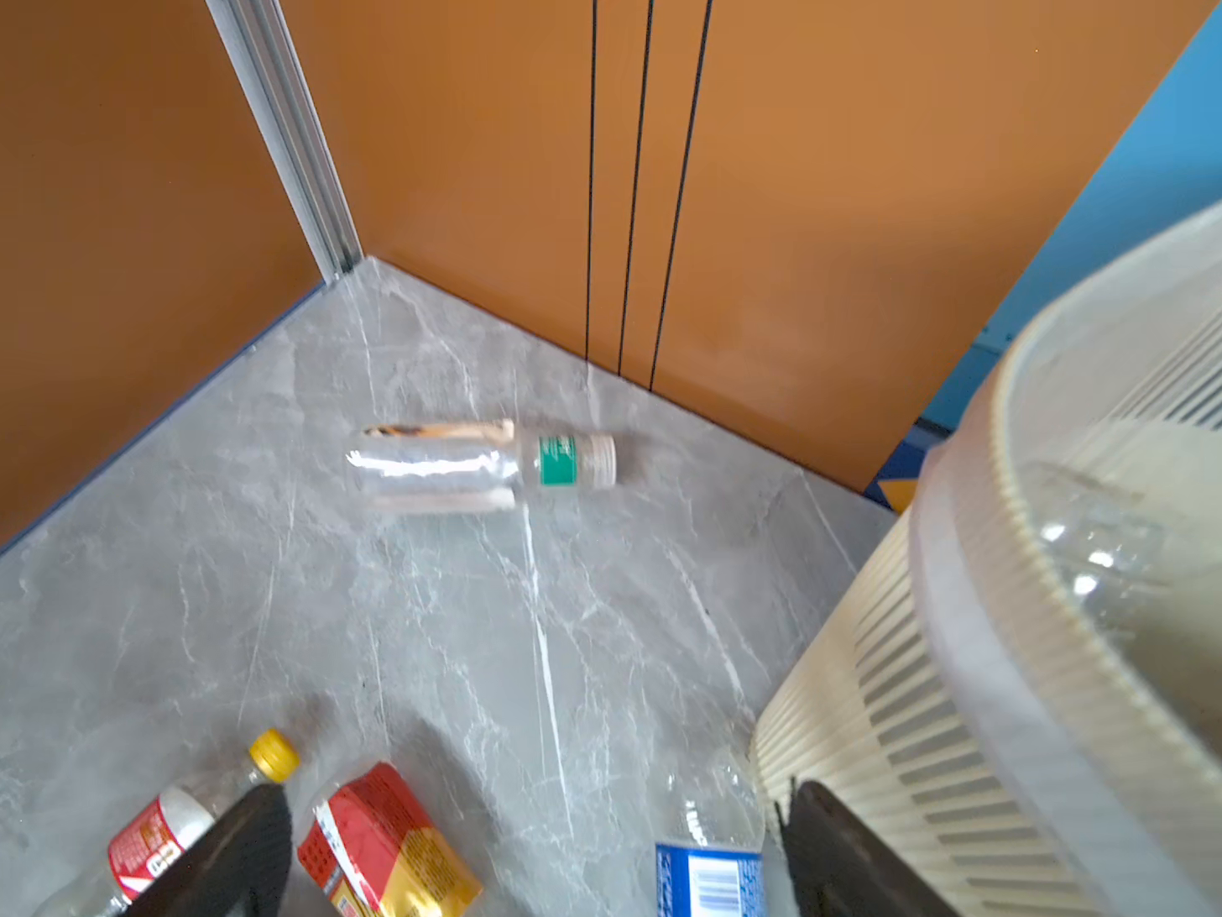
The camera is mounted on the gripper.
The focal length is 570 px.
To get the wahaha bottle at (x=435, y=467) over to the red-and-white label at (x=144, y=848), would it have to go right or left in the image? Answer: left
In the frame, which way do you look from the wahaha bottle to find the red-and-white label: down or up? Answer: down
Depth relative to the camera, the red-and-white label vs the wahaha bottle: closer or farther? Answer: closer
